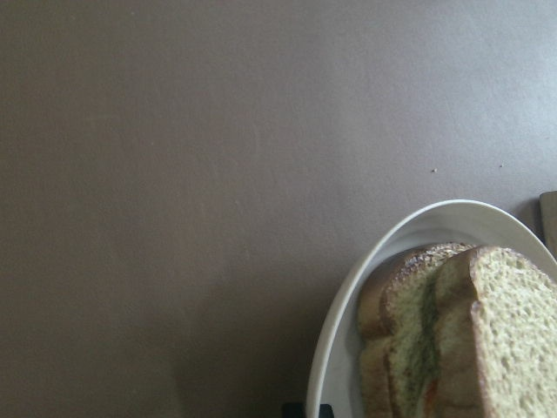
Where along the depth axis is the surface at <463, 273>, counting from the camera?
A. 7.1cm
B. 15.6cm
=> B
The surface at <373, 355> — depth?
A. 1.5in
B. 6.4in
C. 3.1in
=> B
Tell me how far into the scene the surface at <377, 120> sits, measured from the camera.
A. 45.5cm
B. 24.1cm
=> B
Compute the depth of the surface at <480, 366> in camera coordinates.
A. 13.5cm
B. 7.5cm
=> A
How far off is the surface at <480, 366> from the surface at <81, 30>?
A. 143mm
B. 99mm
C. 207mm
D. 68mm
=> C
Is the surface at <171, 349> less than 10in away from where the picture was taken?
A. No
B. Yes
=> B
